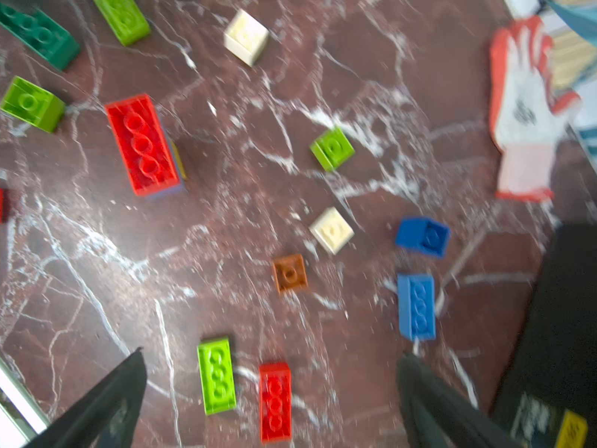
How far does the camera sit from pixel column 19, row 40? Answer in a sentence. The camera is separated from pixel column 19, row 40 by 212 mm.
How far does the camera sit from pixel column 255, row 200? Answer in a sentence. The camera is separated from pixel column 255, row 200 by 276 mm.
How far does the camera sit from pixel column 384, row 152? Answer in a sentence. The camera is separated from pixel column 384, row 152 by 320 mm.
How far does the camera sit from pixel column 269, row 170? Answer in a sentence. The camera is separated from pixel column 269, row 170 by 281 mm.
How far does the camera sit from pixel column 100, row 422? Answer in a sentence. The camera is separated from pixel column 100, row 422 by 66 mm.
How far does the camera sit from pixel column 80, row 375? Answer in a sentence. The camera is separated from pixel column 80, row 375 by 227 mm.
